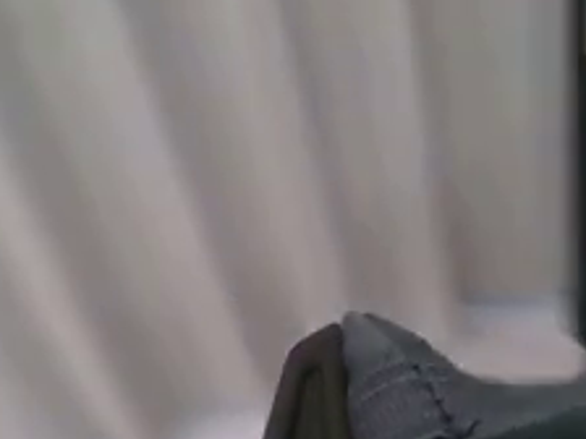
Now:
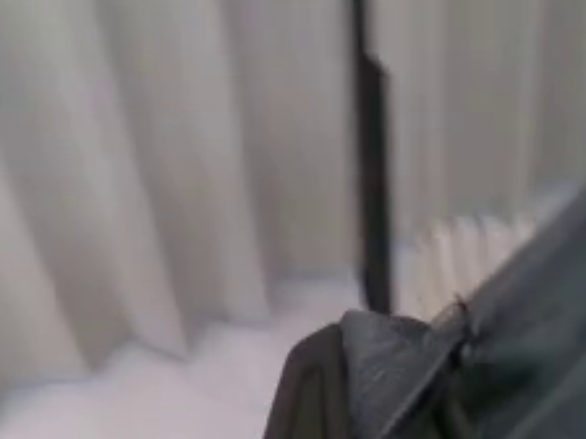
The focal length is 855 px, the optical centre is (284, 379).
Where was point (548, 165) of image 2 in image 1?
out of view
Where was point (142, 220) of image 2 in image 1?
[325, 248]
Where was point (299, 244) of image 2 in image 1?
[488, 271]
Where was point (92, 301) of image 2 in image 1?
[273, 330]
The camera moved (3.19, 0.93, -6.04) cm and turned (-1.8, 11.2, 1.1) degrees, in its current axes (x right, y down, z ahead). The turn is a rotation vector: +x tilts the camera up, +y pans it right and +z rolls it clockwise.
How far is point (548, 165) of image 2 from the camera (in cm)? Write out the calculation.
Match in image 1: out of view, so can't triangulate
Depth ≈ 190.9 cm
